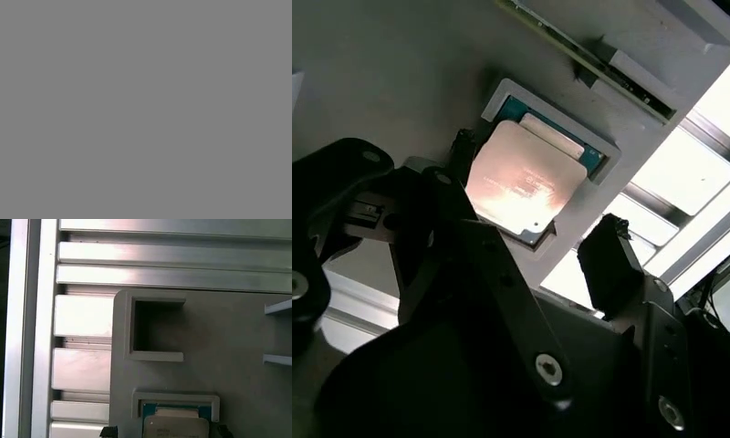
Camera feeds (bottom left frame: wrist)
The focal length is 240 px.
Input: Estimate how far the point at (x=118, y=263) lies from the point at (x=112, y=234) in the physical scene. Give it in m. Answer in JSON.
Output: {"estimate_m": 0.023}
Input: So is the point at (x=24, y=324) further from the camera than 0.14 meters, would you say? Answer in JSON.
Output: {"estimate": true}
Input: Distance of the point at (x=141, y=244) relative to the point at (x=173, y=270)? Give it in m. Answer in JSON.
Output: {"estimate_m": 0.031}
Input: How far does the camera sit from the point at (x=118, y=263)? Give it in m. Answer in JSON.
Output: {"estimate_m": 0.184}
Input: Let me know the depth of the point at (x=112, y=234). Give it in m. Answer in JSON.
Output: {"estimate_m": 0.185}
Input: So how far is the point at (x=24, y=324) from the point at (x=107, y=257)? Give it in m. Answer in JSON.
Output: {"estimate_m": 0.081}
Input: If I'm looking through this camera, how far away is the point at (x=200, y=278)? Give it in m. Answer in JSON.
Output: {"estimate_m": 0.179}
